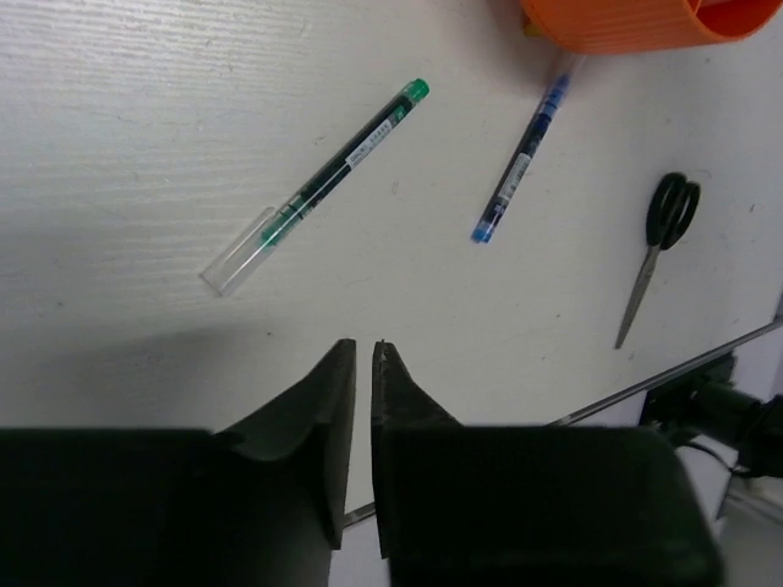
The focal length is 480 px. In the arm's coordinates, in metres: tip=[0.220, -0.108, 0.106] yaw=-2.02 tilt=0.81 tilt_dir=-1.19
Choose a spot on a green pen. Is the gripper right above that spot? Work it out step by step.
Green pen: pixel (257, 243)
Going straight down, the gripper lands at: (254, 281)
Offset right in the image ≈ 0.002 m
Offset up in the image ≈ 0.017 m
Image right, in the arm's axes = (cos(yaw), sin(yaw)) = (cos(-2.02), sin(-2.02)) = (-0.434, -0.901)
Image up, in the arm's axes = (-sin(yaw), cos(yaw)) = (0.901, -0.434)
Move = offset right · image right + offset up · image up = 0.002 · (-0.434, -0.901) + 0.017 · (0.901, -0.434) = (0.014, -0.009) m
New position = tip + move = (0.220, -0.108) + (0.014, -0.009) = (0.234, -0.117) m
Length of the move = √(0.014² + (-0.009)²) = 0.017 m
Lined up (within 0.02 m)? 0.017 < 0.02, so yes
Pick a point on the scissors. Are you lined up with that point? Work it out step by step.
Scissors: pixel (675, 198)
Going straight down, the gripper lands at: (254, 281)
Offset right in the image ≈ 0.357 m
Offset up in the image ≈ 0.015 m
Image right, in the arm's axes = (cos(yaw), sin(yaw)) = (cos(-2.02), sin(-2.02)) = (-0.434, -0.901)
Image up, in the arm's axes = (-sin(yaw), cos(yaw)) = (0.901, -0.434)
Move = offset right · image right + offset up · image up = 0.357 · (-0.434, -0.901) + 0.015 · (0.901, -0.434) = (-0.141, -0.328) m
New position = tip + move = (0.220, -0.108) + (-0.141, -0.328) = (0.079, -0.436) m
Length of the move = √((-0.141)² + (-0.328)²) = 0.357 m
Lined up (within 0.02 m)? 0.357 ≥ 0.02, so no
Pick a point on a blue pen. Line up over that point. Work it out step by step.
Blue pen: pixel (493, 207)
Going straight down, the gripper lands at: (254, 281)
Offset right in the image ≈ 0.147 m
Offset up in the image ≈ 0.023 m
Image right, in the arm's axes = (cos(yaw), sin(yaw)) = (cos(-2.02), sin(-2.02)) = (-0.434, -0.901)
Image up, in the arm's axes = (-sin(yaw), cos(yaw)) = (0.901, -0.434)
Move = offset right · image right + offset up · image up = 0.147 · (-0.434, -0.901) + 0.023 · (0.901, -0.434) = (-0.043, -0.142) m
New position = tip + move = (0.220, -0.108) + (-0.043, -0.142) = (0.177, -0.250) m
Length of the move = √((-0.043)² + (-0.142)²) = 0.148 m
Lined up before moving (within 0.02 m)? 0.148 ≥ 0.02, so no
